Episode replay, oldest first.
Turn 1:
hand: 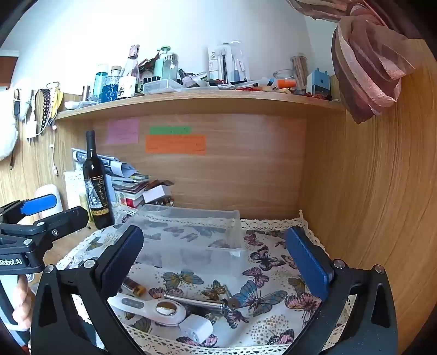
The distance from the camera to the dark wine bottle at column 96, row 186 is 38 cm.
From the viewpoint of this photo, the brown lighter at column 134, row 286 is 23 cm away.
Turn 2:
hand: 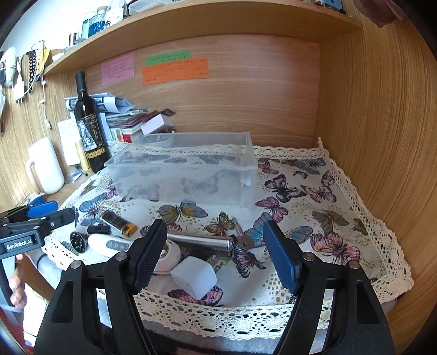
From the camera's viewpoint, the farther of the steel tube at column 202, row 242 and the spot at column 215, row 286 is the steel tube at column 202, row 242.
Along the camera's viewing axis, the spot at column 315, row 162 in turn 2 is 36 cm out.
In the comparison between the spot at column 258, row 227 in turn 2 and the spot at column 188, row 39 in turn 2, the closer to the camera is the spot at column 258, row 227 in turn 2.
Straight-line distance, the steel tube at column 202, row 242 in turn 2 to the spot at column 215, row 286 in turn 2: 5 cm.
